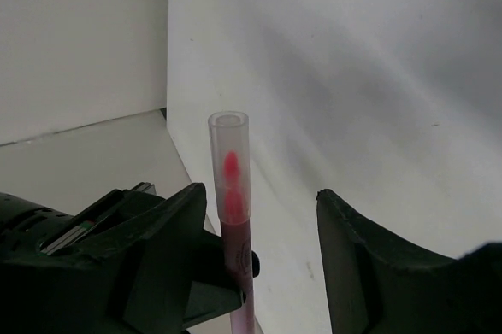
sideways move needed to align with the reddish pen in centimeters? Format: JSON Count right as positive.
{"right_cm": -0.8}

